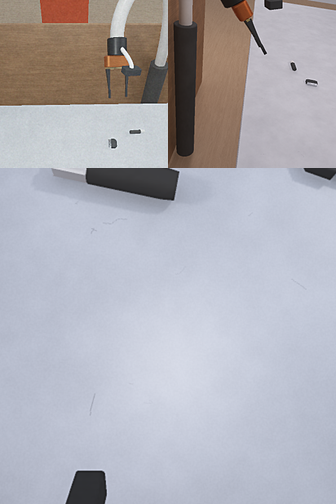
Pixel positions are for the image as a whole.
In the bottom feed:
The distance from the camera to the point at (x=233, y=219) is 20.2 centimetres.
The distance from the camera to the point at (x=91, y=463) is 17.8 centimetres.
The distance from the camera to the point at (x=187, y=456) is 18.1 centimetres.
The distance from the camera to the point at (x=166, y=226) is 19.8 centimetres.
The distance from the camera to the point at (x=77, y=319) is 18.8 centimetres.
